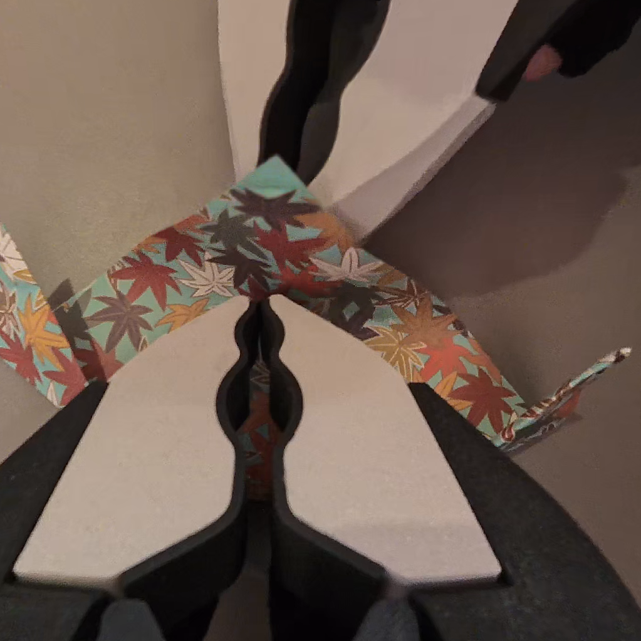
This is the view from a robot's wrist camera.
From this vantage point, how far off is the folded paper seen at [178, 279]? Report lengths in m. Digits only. 0.145
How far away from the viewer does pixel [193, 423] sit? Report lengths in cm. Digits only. 8.3
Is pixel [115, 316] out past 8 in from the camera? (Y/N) N
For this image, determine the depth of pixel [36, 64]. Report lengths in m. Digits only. 0.154
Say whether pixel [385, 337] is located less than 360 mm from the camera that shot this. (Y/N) Y
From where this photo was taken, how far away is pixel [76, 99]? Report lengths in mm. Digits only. 153
